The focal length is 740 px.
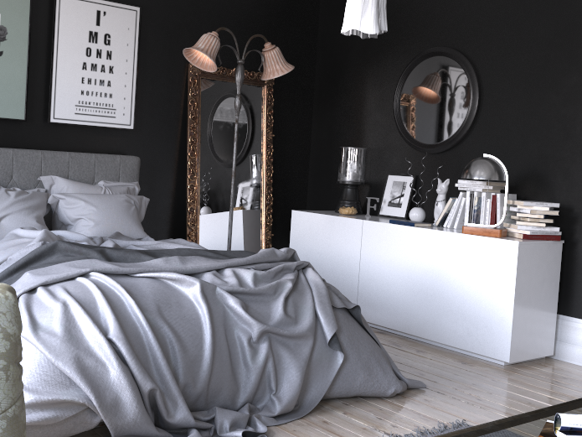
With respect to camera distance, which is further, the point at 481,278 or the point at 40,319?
the point at 481,278

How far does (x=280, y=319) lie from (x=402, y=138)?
3264 millimetres

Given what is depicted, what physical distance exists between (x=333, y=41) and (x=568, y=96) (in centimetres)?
265

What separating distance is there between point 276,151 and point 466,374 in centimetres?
327

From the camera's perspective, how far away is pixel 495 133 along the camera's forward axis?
6.09m

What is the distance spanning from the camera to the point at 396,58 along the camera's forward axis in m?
6.89

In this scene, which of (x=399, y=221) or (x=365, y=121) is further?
(x=365, y=121)

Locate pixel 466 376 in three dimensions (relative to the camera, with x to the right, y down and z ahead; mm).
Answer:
(1147, 1029, 4986)

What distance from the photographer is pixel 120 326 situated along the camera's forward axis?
11.1ft

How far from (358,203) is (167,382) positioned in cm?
392

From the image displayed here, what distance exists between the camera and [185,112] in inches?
266

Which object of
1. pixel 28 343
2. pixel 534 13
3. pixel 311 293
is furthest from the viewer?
pixel 534 13

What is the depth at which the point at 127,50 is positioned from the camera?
20.6 ft

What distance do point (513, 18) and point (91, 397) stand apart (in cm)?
450

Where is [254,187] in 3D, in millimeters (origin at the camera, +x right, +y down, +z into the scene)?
(-360, -302, 7204)

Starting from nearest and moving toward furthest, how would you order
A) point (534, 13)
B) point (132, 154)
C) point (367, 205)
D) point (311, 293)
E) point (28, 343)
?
point (28, 343)
point (311, 293)
point (534, 13)
point (132, 154)
point (367, 205)

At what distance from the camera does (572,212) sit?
560 cm

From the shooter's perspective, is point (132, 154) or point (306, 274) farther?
point (132, 154)

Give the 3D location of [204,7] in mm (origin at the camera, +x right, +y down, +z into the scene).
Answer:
(-798, -1954, 6781)

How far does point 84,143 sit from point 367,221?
96.9 inches

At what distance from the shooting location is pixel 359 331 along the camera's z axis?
4.41m

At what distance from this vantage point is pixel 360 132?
23.7 feet

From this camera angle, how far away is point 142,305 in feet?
11.9
